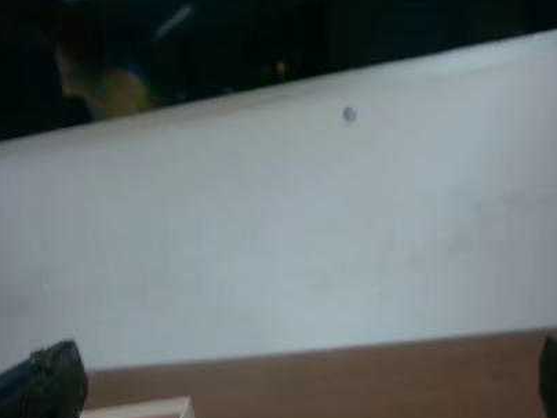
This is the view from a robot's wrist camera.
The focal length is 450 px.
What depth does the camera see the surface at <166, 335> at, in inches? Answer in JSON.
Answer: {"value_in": 28.3}
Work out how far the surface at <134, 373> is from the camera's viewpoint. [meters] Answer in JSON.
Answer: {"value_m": 0.717}
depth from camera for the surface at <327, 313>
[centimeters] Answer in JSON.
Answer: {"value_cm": 66.2}
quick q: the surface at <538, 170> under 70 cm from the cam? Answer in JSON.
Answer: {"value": true}
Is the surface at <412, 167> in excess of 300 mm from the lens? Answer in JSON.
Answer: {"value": true}
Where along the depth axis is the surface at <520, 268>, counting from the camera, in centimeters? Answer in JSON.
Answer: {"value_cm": 59.6}
